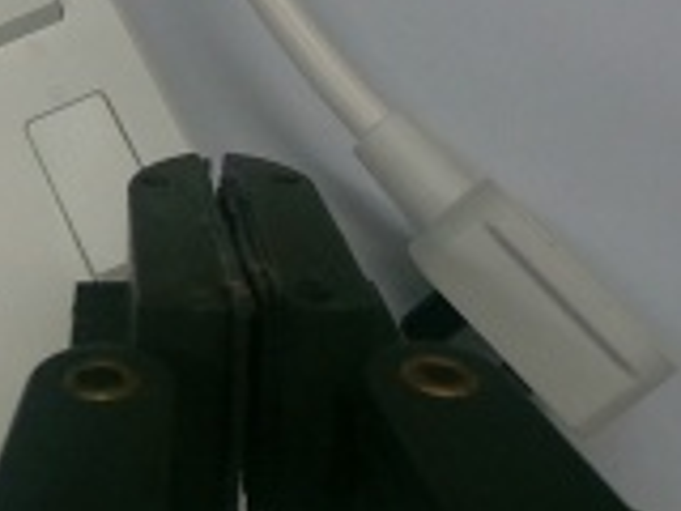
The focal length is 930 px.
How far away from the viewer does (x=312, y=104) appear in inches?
6.78

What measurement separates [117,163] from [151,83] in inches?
0.57

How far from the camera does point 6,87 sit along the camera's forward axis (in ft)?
0.45

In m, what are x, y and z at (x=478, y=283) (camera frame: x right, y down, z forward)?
(0.018, 0.003, 0.134)

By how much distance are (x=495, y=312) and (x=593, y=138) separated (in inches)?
2.37

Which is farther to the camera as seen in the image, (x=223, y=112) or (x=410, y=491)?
(x=223, y=112)

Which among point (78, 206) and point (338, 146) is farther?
point (338, 146)

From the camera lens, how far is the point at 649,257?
0.18 meters

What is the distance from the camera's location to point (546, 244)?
132 mm

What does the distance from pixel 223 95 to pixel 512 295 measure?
67 mm

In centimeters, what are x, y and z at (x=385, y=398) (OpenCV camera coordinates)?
(0.3, 1.0, 7.2)

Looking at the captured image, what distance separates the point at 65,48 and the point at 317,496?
0.297 ft

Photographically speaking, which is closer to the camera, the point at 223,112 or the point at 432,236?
the point at 432,236

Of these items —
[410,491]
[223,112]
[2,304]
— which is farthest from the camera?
[223,112]

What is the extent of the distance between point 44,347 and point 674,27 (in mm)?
133

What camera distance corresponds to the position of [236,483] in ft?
0.27

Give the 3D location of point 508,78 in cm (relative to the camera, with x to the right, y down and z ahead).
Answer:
(3.0, -3.3, 18.1)

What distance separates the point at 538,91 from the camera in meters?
0.18

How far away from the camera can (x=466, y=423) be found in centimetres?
7.0

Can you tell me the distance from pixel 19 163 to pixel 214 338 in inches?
2.83

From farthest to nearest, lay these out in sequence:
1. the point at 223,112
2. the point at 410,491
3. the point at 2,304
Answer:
the point at 223,112 → the point at 2,304 → the point at 410,491

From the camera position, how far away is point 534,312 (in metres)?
0.13

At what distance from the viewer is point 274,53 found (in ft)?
0.57
